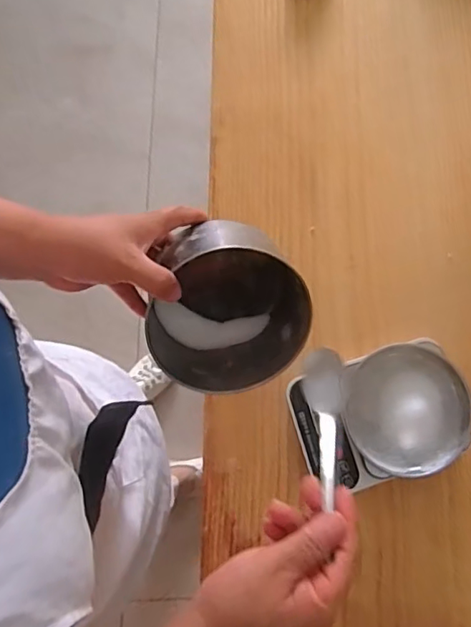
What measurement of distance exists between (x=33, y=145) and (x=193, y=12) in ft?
1.94

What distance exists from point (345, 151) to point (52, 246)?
1.262 ft

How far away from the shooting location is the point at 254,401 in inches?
23.40

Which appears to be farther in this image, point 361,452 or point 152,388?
point 152,388

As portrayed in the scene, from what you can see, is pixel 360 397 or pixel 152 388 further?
pixel 152 388

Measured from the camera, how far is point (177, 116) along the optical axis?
141.2cm

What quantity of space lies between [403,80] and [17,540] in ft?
1.99

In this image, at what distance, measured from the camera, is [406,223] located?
1.976 feet

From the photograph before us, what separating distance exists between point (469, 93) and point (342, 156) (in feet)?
0.59

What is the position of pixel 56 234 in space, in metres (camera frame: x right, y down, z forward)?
(-0.115, -0.055, 0.365)

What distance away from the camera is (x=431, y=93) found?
603mm

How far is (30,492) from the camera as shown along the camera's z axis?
26.3 cm

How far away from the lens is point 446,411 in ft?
1.73

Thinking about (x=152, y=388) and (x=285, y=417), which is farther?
(x=152, y=388)

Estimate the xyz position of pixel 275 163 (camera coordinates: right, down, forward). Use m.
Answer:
(0.052, -0.184, 0.620)

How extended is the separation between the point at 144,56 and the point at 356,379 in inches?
48.03

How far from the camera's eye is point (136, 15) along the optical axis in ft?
5.01

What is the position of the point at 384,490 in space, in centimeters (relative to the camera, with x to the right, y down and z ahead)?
(16.8, 19.1, 58.0)

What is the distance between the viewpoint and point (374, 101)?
608 mm

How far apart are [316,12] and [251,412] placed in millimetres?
498

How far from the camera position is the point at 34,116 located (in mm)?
1463
